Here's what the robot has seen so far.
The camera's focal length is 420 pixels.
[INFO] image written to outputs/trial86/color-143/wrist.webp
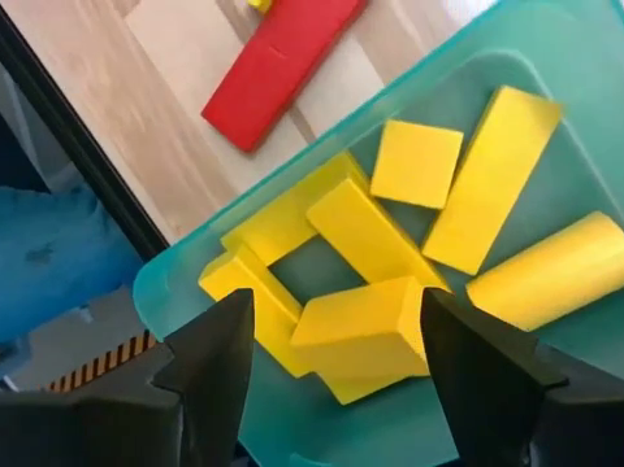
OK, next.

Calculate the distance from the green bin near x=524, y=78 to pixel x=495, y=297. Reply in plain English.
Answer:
About 9.1cm, straight-line.
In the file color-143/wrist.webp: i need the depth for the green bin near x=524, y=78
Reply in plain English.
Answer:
Looks like 17.3cm.
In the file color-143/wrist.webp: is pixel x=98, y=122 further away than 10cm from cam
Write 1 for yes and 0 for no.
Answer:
1
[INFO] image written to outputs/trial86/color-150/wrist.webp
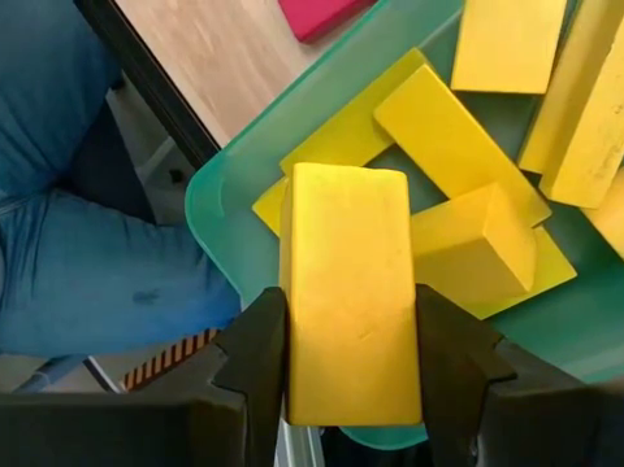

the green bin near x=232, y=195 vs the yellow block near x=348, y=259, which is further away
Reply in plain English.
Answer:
The green bin, it's more distant.
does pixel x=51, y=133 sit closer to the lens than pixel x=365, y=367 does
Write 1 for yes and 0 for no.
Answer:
0
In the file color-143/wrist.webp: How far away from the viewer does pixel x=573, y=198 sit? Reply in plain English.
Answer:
Roughly 18.3cm.
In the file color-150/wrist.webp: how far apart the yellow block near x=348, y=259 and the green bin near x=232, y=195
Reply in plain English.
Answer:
Straight line: 9.5cm.
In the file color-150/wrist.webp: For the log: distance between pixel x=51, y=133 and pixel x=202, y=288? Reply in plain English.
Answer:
I'd say 34.0cm.
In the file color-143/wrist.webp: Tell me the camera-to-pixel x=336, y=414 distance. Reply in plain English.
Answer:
Roughly 23.1cm from the viewpoint.
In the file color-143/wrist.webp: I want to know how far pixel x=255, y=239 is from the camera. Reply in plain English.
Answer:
Its depth is about 20.0cm.
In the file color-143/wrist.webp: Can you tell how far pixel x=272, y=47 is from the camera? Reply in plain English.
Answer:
Its depth is about 17.9cm.
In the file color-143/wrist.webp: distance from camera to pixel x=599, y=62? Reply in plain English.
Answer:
That's 16.5cm.
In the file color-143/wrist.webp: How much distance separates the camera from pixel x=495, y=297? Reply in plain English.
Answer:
17.9cm from the camera.
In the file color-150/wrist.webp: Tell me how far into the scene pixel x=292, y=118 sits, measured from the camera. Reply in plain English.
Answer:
Depth: 16.5cm.
